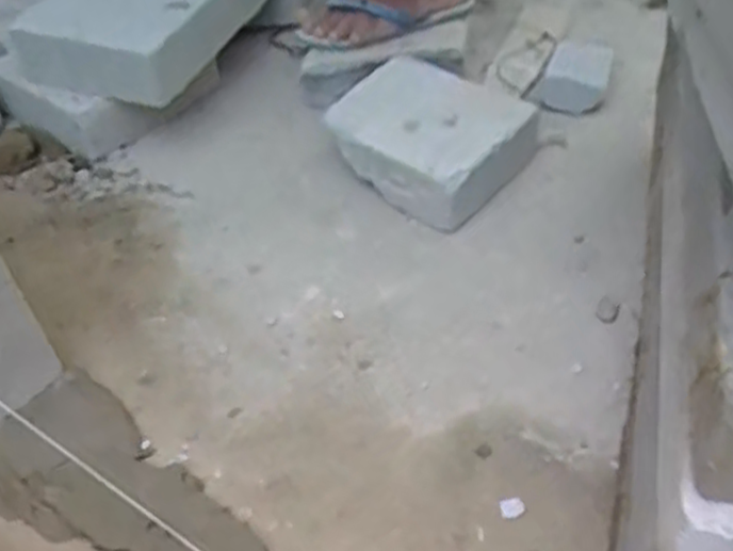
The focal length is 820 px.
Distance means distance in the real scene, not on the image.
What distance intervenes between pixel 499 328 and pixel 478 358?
42 mm

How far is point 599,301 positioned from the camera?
81.3 cm

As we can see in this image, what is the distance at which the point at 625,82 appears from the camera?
103.9 centimetres

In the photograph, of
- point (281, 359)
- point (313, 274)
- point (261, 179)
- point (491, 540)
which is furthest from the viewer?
point (261, 179)

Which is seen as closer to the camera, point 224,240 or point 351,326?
point 351,326

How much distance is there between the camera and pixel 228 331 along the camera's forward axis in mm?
826

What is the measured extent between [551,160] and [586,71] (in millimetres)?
166

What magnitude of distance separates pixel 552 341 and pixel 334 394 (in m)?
0.219

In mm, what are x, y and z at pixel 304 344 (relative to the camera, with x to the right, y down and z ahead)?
(-62, 69, 809)

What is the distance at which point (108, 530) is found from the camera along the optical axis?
66.8 cm

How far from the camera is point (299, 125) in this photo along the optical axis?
1.036 m

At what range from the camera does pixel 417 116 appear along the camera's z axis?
0.917 m

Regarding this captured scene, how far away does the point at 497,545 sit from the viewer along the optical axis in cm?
64.9

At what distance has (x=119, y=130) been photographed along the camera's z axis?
39.11 inches

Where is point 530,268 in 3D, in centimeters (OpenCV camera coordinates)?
(17.2, -0.8, 86.0)

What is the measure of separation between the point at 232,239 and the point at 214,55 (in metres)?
0.283

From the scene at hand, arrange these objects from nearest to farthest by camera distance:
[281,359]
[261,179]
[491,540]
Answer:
[491,540]
[281,359]
[261,179]

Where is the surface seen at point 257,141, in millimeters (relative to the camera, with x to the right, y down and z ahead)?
(-138, -170, 1034)

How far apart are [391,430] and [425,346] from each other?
0.098 m

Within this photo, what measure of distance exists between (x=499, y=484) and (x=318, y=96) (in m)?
0.558

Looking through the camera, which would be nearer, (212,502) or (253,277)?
(212,502)

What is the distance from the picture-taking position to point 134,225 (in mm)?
948

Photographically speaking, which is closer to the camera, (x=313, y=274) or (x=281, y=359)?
(x=281, y=359)
